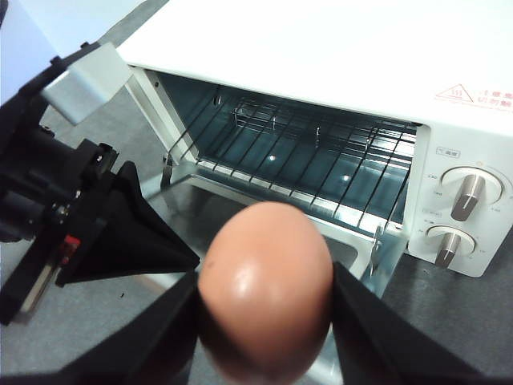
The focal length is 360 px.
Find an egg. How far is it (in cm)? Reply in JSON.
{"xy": [266, 281], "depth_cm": 9.4}
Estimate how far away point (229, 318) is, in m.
0.094
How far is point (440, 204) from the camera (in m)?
0.267
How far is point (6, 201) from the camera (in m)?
0.212
